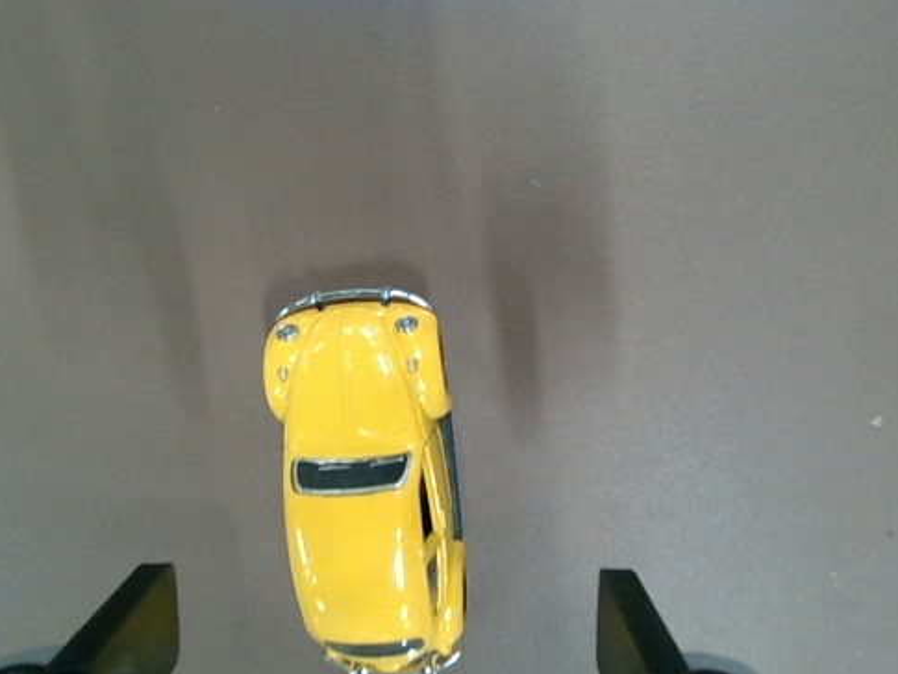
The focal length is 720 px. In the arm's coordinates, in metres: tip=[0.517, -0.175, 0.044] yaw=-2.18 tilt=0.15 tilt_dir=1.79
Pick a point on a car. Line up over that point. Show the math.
Car: at (361, 487)
Where the gripper would land: (401, 557)
Error right in the picture ≈ -0.010 m
Error up in the picture ≈ 0.018 m
Picture right, in the arm's axes = (cos(yaw), sin(yaw)) = (cos(-2.18), sin(-2.18)) = (-0.572, -0.820)
Picture up, in the arm's axes = (-sin(yaw), cos(yaw)) = (0.820, -0.572)
Move = error right × picture right + error up × picture up = -0.010 × (-0.572, -0.820) + 0.018 × (0.820, -0.572) = (0.020, -0.002) m
New position = tip + move = (0.517, -0.175) + (0.020, -0.002) = (0.537, -0.177) m
Distance to move = √(0.020² + (-0.002)²) = 0.02010 m
Lined up before the move (within 0.02 m)? 0.02010 ≥ 0.02, so no
